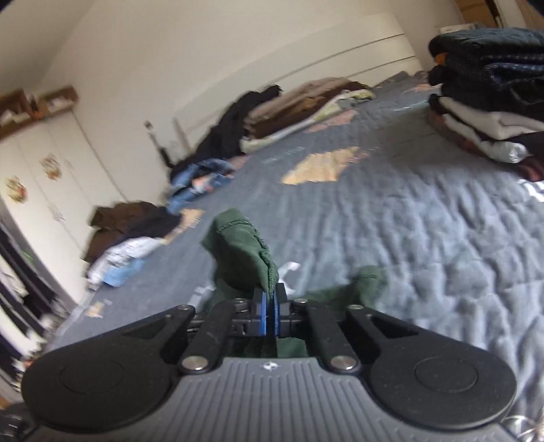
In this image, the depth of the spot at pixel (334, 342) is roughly 7 centimetres.
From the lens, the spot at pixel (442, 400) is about 4 centimetres away.
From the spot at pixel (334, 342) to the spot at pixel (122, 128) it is 252 centimetres.
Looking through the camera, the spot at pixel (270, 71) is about 142 centimetres away.
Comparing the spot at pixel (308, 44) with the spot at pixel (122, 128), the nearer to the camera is the spot at pixel (308, 44).
